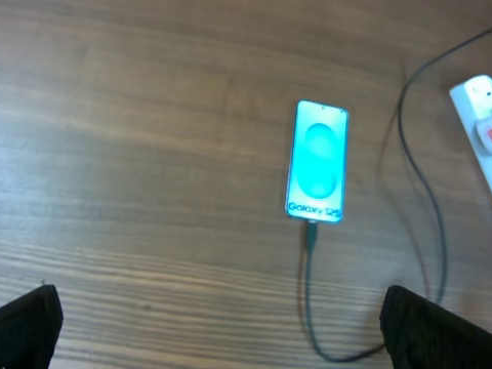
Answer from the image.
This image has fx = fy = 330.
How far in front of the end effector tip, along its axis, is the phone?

About 29.4 centimetres

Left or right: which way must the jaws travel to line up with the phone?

Right

